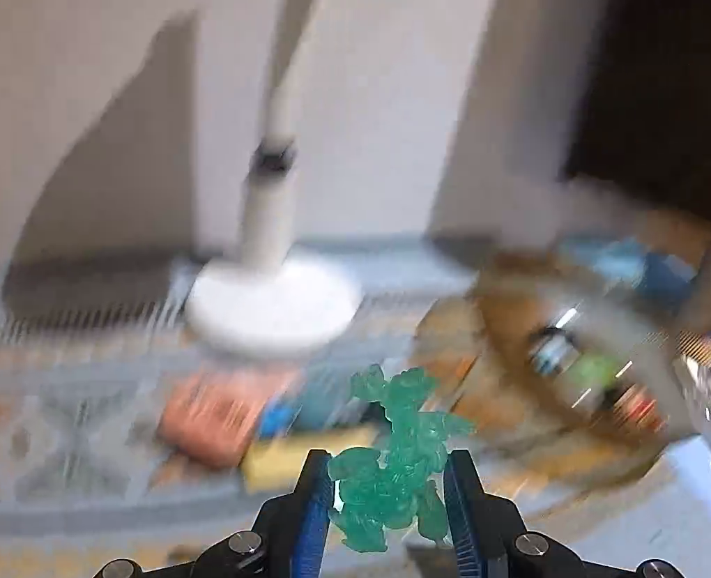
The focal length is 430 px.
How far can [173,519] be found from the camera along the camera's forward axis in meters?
0.208

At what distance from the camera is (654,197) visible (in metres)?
0.468

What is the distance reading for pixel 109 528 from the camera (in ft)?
0.628

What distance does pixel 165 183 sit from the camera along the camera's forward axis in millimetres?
405

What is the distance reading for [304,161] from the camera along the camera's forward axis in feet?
1.438

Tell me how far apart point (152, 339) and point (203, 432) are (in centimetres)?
14.0

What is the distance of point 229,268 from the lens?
415 millimetres

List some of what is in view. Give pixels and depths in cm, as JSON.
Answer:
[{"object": "yellow tube", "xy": [279, 469], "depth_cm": 23.8}, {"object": "translucent green figurine", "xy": [394, 466], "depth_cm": 10.4}, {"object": "pink box", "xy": [212, 417], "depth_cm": 24.2}]

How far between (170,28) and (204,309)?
27.0 centimetres

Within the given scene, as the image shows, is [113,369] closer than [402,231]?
Yes

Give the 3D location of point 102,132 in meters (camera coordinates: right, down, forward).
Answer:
(-0.249, -0.163, 0.351)

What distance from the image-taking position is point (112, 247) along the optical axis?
1.369 feet

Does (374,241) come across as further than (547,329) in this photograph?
Yes

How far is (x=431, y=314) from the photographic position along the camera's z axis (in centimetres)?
43.5

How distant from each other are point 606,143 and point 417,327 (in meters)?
0.302

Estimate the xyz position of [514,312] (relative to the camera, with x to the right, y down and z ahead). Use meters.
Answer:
(0.163, 0.022, 0.422)

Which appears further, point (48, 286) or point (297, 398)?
point (48, 286)

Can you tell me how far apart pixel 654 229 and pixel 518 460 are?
63.0 centimetres
